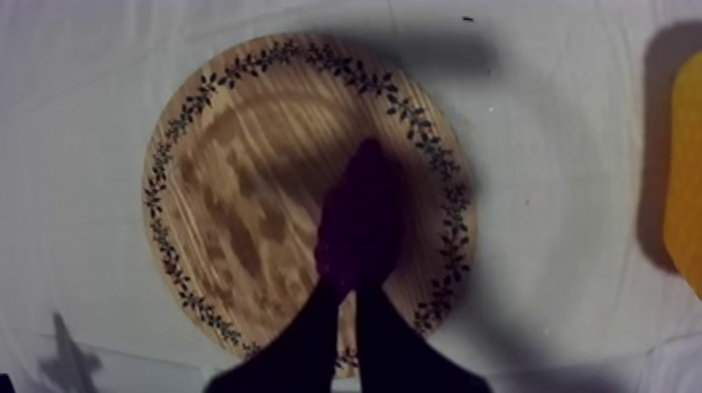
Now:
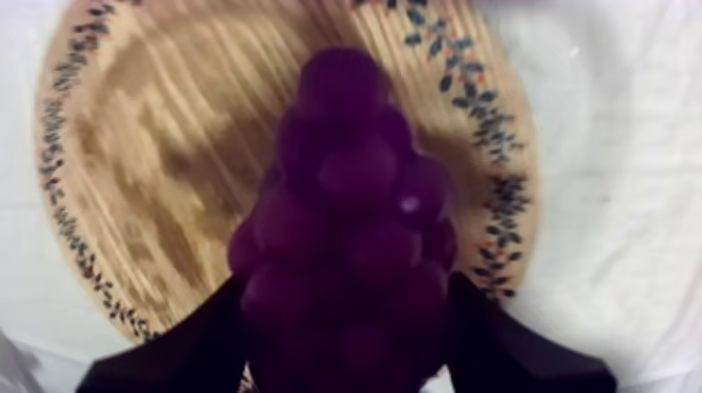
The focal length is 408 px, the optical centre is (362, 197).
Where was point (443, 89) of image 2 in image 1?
[409, 138]
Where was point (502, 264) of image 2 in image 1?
[457, 247]
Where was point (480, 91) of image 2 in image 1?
[430, 137]
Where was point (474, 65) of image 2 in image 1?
[425, 123]
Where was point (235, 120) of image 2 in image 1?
[290, 161]
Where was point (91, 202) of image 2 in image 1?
[183, 215]
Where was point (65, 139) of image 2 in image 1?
[169, 171]
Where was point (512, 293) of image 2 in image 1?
[467, 267]
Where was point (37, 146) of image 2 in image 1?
[147, 175]
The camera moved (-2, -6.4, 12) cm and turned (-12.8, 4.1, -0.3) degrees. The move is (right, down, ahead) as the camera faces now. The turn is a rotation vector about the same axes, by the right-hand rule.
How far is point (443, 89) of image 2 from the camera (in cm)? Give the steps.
Same point in image 1: (409, 138)
Lens distortion: small
Corrected for the turn = (409, 138) rotated by (12.8, -4.1, 0.3) degrees = (382, 41)
Parallax in x = 382 - 443 = -61 px
Pixels from centre = 382 - 362 = 20 px
Depth = (focal length × move right - pixels from centre × move ahead) / parallax = (408 × (-2) - 20 × 12) / (-61) = (-816 - 240) / (-61) = -1056 / (-61) = 17.3 cm
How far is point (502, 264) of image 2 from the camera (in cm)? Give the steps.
Same point in image 1: (457, 247)
Lens distortion: too large to triangulate
Depth ≈ 19.4 cm
